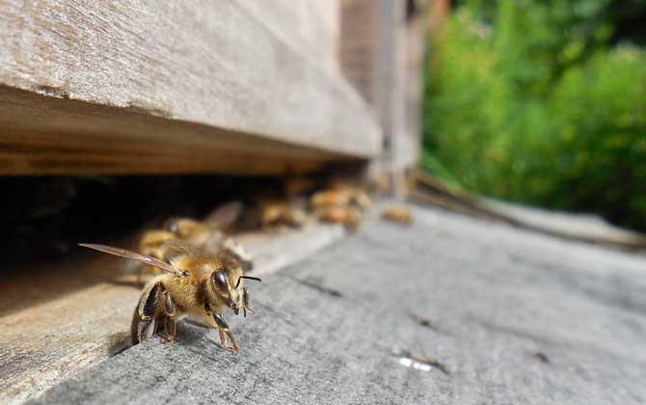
Lengthwise, the honey bee at column 187, row 291 comes in at around 1.3 cm.
In camera coordinates, the honey bee at column 187, row 291 has a depth of 5.0 cm.
